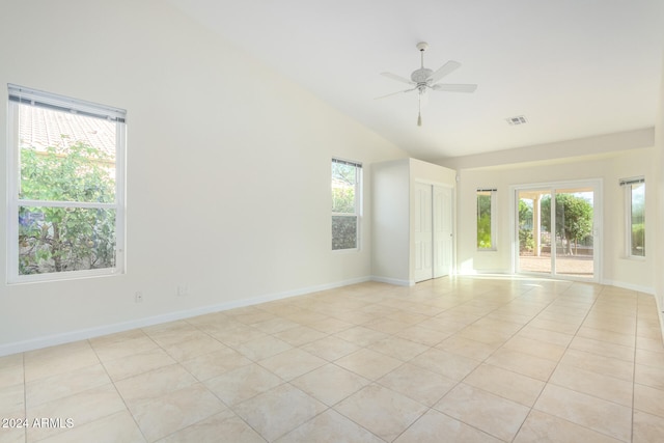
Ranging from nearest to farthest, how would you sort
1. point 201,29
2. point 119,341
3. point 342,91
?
point 119,341 → point 201,29 → point 342,91

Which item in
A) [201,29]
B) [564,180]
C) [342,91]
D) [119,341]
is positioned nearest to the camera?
[119,341]

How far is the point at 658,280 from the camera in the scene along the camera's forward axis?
14.1 feet

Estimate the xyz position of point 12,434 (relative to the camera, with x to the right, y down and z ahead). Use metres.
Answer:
(-1.81, 1.20, 1.81)

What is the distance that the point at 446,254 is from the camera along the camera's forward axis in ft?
23.1

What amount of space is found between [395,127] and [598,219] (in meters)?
4.26

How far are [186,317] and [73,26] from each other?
330 centimetres

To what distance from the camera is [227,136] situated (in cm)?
432

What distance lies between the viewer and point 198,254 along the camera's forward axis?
405 centimetres

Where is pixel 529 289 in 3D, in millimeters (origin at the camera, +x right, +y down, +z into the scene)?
(3463, 1200, 5605)

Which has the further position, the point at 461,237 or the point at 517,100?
the point at 461,237

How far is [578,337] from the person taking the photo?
3.30 m

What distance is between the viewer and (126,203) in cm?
349

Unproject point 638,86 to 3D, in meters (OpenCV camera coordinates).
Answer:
(3.86, -1.70, 4.03)

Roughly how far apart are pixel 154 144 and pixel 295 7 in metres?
2.20

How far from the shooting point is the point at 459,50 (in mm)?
3701

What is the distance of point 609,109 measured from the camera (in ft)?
15.1

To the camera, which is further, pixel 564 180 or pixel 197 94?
pixel 564 180

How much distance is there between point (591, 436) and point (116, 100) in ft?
15.8

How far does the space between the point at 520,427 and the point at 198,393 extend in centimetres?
205

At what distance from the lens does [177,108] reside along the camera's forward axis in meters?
3.87

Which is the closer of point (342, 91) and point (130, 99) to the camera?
point (130, 99)

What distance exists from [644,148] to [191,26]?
7004 millimetres
